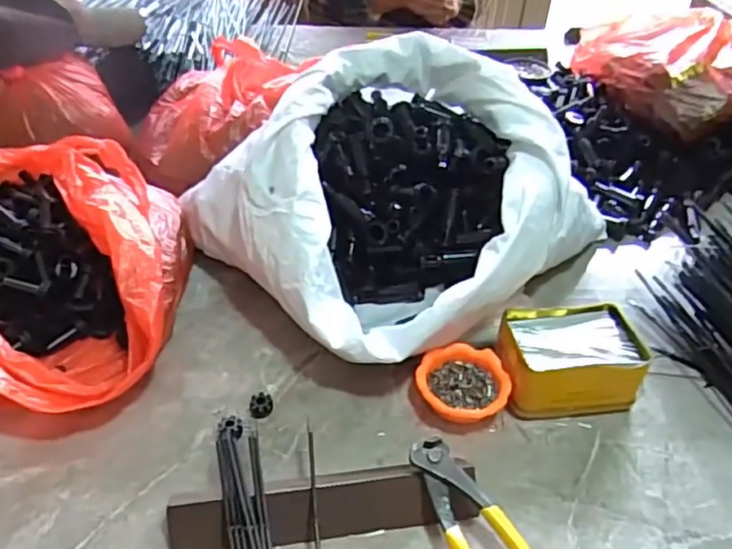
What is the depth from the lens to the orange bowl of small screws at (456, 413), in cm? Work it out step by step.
Edge pixels: (414, 383), (511, 383)
True size parallel to the image plane: about 8.2 cm
Apparent size = 511 - 414 = 97 px
Focal length: about 630 px
Depth = focal length * true size / apparent size = 630 * 8.2 / 97 = 53.3 cm
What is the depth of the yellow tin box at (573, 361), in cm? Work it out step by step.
Edge pixels: (498, 355), (651, 355)
True size parallel to the image plane: about 13.3 cm
Apparent size = 651 - 498 = 153 px
Depth = focal length * true size / apparent size = 630 * 13.3 / 153 = 54.8 cm
